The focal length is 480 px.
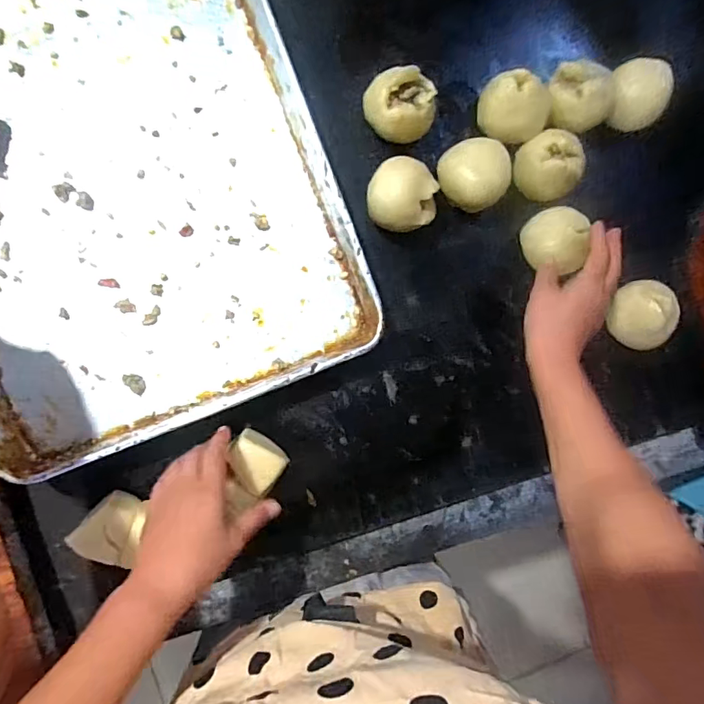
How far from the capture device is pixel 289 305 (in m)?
0.534

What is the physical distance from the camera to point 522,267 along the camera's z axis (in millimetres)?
571

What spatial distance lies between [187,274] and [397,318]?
0.236 metres

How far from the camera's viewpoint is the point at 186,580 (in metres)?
0.363

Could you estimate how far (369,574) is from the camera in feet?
1.833

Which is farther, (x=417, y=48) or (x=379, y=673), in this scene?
(x=417, y=48)

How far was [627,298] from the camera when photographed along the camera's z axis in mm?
551

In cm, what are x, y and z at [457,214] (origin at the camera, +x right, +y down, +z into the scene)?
(12.2, -15.9, 55.9)

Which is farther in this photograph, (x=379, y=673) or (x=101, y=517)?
(x=101, y=517)

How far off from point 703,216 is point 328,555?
592 mm

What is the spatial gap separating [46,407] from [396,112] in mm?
473

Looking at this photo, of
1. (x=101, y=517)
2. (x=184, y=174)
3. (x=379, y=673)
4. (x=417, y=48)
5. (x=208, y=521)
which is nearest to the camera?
(x=379, y=673)

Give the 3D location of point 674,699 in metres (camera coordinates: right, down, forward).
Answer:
(0.167, 0.180, 0.251)

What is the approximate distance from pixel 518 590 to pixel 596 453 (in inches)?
40.20

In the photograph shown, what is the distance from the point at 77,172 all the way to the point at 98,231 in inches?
2.59

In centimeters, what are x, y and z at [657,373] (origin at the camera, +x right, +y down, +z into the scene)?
(37.6, 2.7, 59.7)

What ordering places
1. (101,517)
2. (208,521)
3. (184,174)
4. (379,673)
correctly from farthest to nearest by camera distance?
(184,174) → (101,517) → (208,521) → (379,673)

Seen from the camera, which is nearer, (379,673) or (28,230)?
(379,673)

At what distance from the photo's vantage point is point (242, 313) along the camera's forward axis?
1.729 ft

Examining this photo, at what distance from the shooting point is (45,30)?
0.509m

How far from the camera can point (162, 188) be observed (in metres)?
0.520

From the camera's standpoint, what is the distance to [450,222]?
560 mm

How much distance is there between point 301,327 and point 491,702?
378 mm
